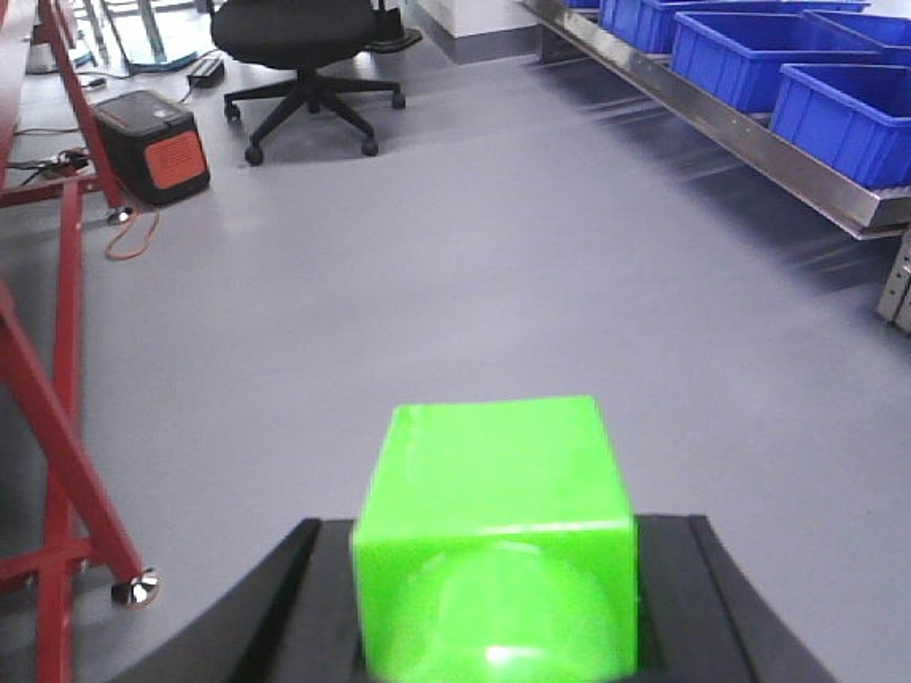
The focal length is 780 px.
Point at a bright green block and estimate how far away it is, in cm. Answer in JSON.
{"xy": [496, 531], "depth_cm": 9.3}
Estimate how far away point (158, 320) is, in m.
1.91
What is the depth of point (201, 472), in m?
1.56
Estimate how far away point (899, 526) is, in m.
1.46
